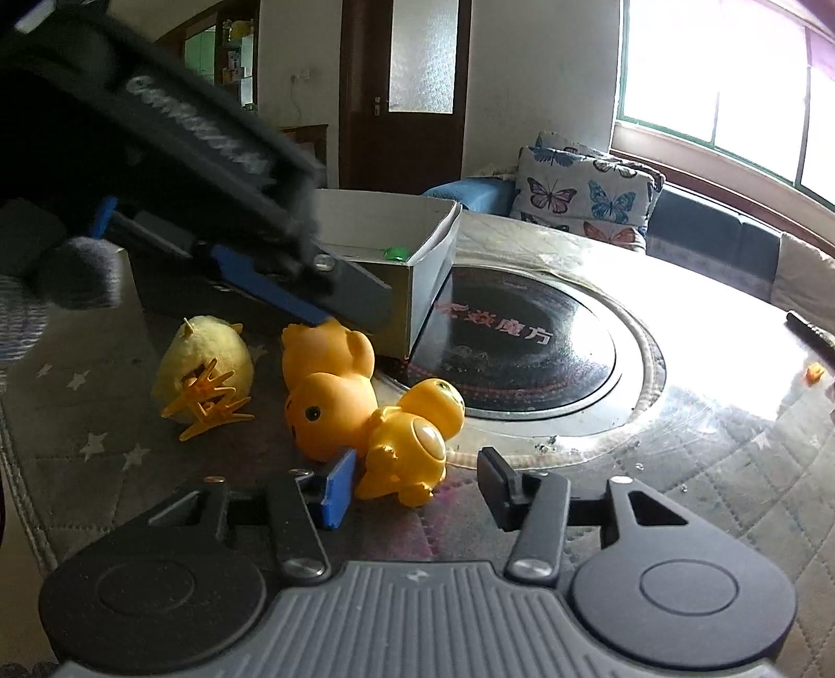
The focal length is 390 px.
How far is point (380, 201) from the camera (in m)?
0.385
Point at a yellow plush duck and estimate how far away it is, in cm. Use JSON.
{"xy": [204, 375], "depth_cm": 18.0}
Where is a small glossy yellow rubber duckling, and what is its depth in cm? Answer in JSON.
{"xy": [410, 434], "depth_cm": 15.9}
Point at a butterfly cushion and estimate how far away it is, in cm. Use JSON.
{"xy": [598, 198], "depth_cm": 136.6}
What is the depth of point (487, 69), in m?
1.572
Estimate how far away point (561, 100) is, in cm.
150.9
